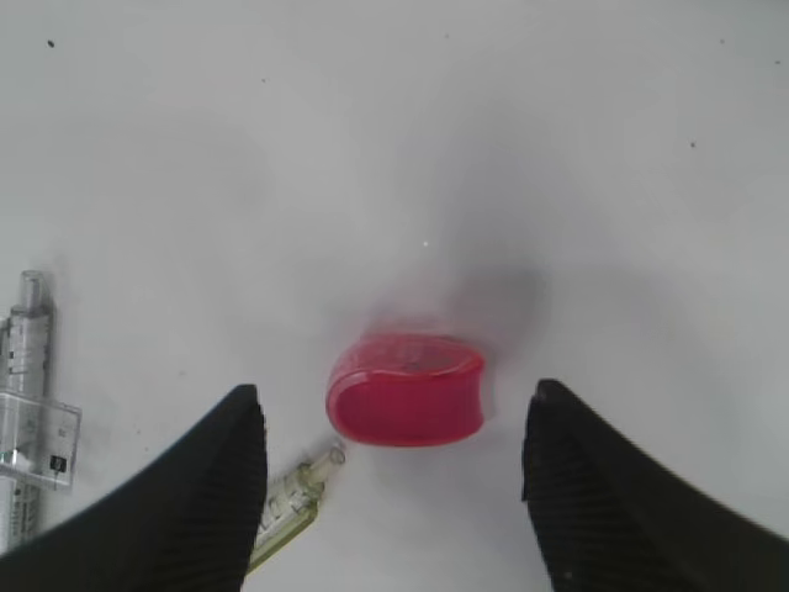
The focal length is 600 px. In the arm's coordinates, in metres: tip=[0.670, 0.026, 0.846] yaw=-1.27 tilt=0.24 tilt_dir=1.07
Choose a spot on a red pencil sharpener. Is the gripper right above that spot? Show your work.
Red pencil sharpener: pixel (407, 392)
Where the gripper would land: (419, 311)
Offset right in the picture ≈ 0.000 m
Offset up in the picture ≈ -0.009 m
Picture right, in the arm's axes = (cos(yaw), sin(yaw)) = (cos(-1.27), sin(-1.27)) = (0.296, -0.955)
Picture up, in the arm's axes = (-sin(yaw), cos(yaw)) = (0.955, 0.296)
Move = offset right × picture right + offset up × picture up = 0.000 × (0.296, -0.955) + (-0.009) × (0.955, 0.296) = (-0.009, -0.003) m
New position = tip + move = (0.670, 0.026) + (-0.009, -0.003) = (0.661, 0.023) m
Distance to move = √((-0.009)² + (-0.003)²) = 0.009 m
Lined up (within 0.02 m)? 0.009 < 0.02, so yes
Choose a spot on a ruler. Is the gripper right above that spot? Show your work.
Ruler: pixel (32, 438)
Where the gripper would land: (419, 311)
Offset right in the picture ≈ -0.118 m
Offset up in the picture ≈ -0.042 m
Picture right, in the arm's axes = (cos(yaw), sin(yaw)) = (cos(-1.27), sin(-1.27)) = (0.296, -0.955)
Picture up, in the arm's axes = (-sin(yaw), cos(yaw)) = (0.955, 0.296)
Move = offset right × picture right + offset up × picture up = -0.118 × (0.296, -0.955) + (-0.042) × (0.955, 0.296) = (-0.075, 0.100) m
New position = tip + move = (0.670, 0.026) + (-0.075, 0.100) = (0.595, 0.126) m
Distance to move = √((-0.075)² + 0.100²) = 0.125 m
Lined up (within 0.02 m)? 0.125 ≥ 0.02, so no
